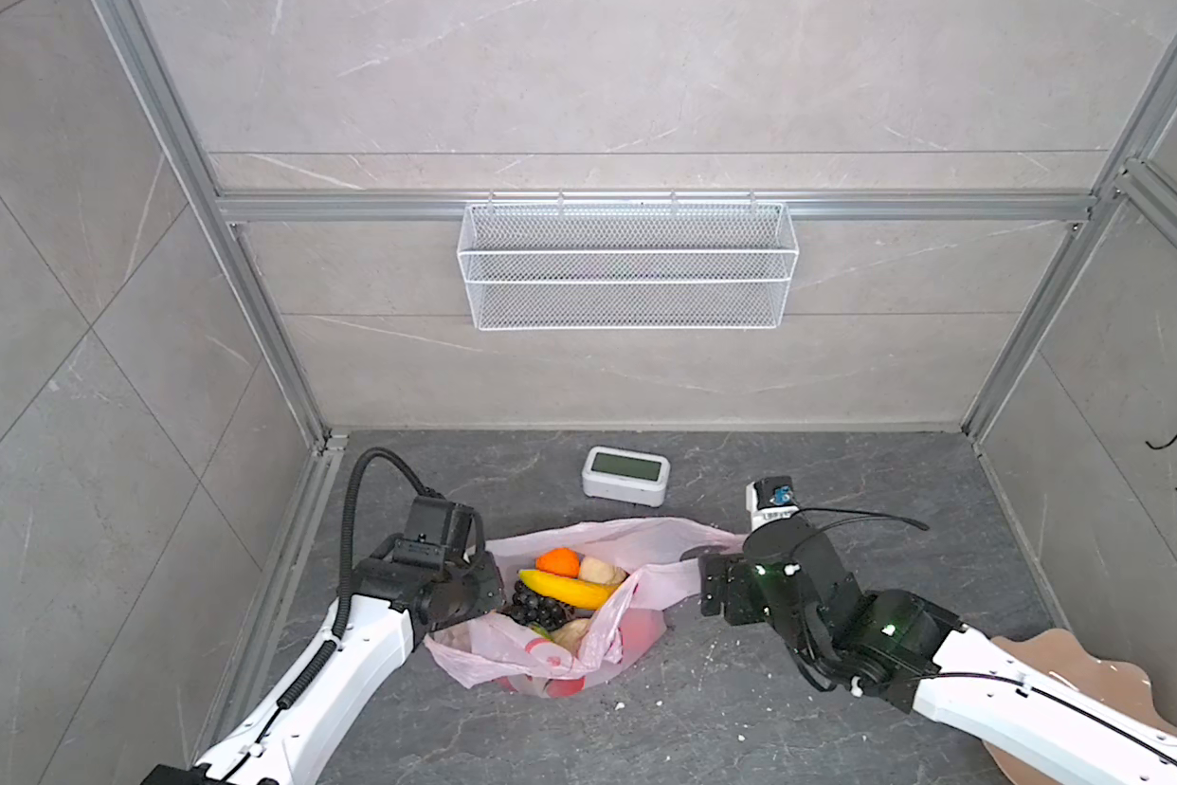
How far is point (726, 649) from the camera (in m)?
0.962
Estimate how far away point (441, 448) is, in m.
1.211
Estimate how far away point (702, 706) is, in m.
0.910
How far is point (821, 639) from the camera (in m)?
0.554
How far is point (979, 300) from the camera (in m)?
1.075
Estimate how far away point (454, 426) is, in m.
1.265
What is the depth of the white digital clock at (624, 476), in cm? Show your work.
Edges: (581, 469), (666, 483)
True span ≈ 13.9 cm
Span in the image = sqrt((666 - 581)^2 + (483 - 469)^2) = 86 px
Focal length ≈ 690 px
Distance from the camera = focal length * true span / span in the image = 690 * 13.9 / 86 = 111.5 cm
